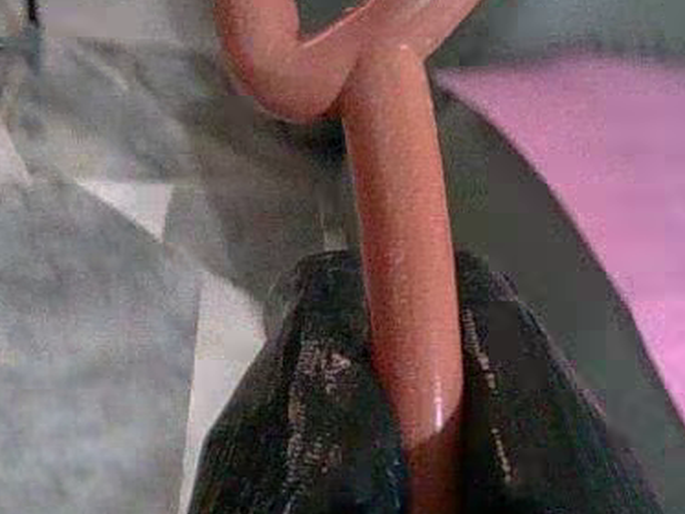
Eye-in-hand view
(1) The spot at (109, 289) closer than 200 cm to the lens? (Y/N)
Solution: Y
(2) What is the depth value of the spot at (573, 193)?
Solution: The distance from the camera to the spot at (573, 193) comes out to 61.6 cm.
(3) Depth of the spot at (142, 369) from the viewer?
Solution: The distance between the lens and the spot at (142, 369) is 87.2 cm.
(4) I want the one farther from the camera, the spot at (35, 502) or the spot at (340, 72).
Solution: Of the spot at (35, 502) and the spot at (340, 72), the one sitting further away is the spot at (35, 502).
